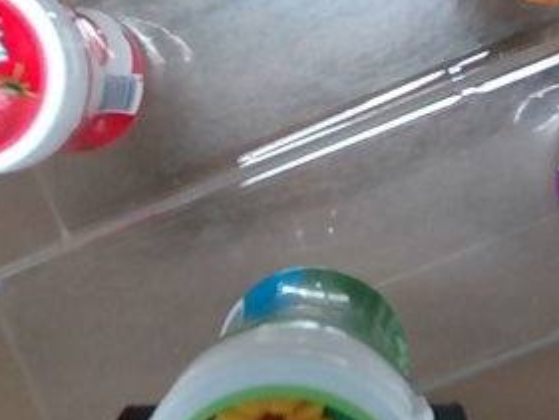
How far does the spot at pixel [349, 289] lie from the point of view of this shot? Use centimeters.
~18.8 centimeters
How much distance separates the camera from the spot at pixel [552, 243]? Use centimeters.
~21.2 centimeters
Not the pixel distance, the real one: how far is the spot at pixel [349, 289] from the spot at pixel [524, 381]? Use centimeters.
~21.4 centimeters
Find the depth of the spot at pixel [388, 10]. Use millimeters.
~346 millimeters
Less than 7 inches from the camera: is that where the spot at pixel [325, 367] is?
yes
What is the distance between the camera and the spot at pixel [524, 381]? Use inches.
~14.4 inches
